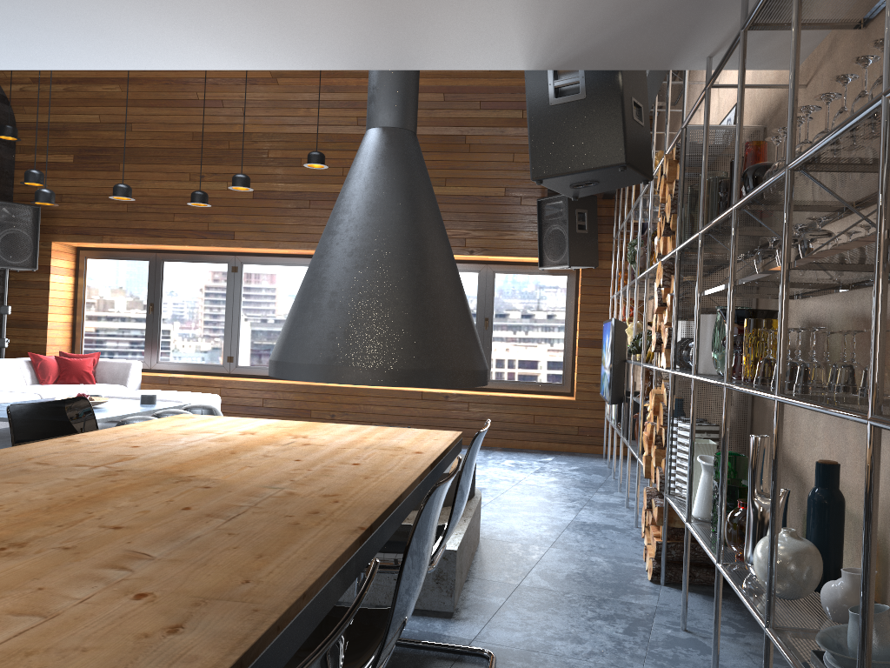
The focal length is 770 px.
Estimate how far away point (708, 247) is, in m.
3.778
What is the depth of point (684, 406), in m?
3.694
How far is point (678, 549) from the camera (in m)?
3.563
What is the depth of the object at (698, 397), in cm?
364.4
